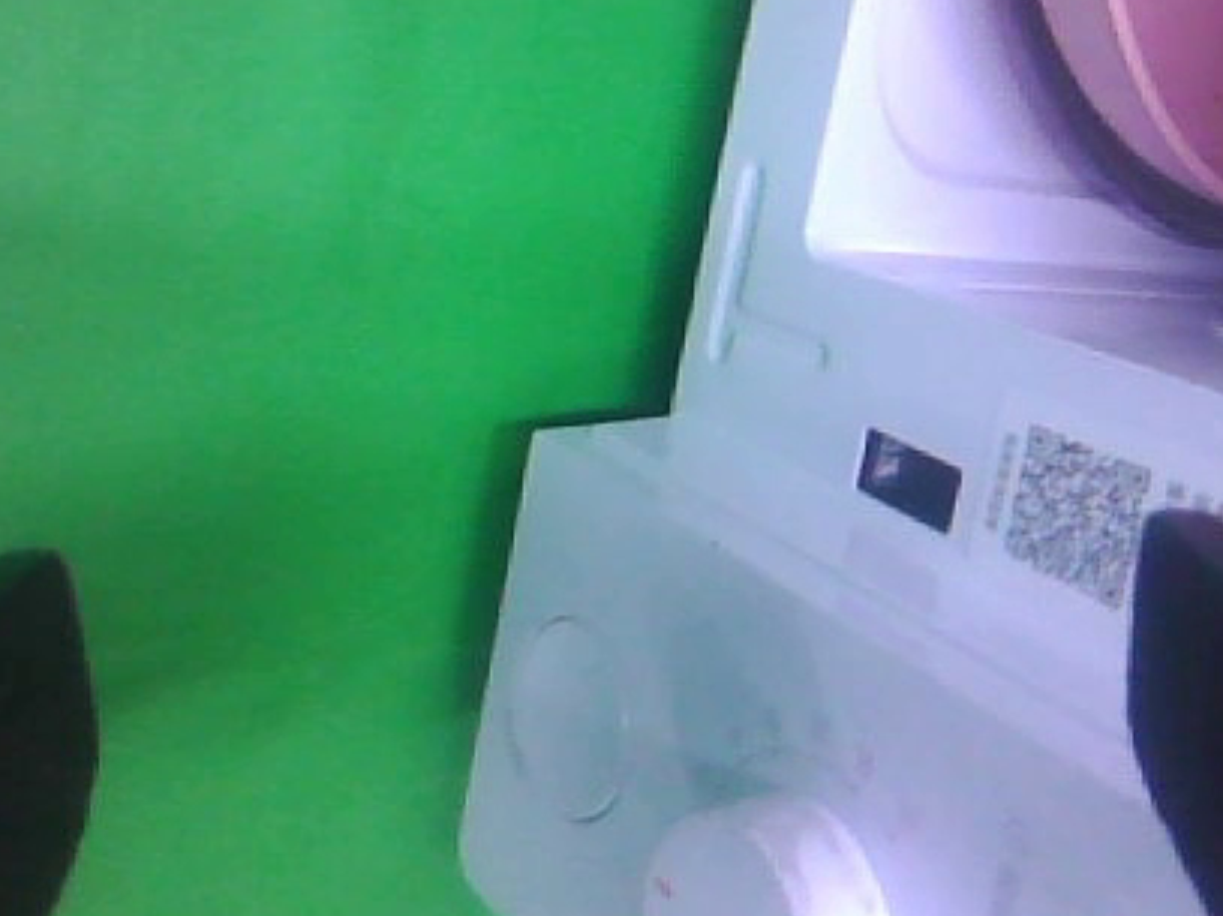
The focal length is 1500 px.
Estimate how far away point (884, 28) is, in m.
0.270
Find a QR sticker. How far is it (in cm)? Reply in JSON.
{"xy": [1086, 515], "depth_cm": 19.7}
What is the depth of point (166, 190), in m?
0.249
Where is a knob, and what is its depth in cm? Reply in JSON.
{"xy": [767, 902], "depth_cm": 21.5}
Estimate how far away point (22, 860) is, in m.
0.112
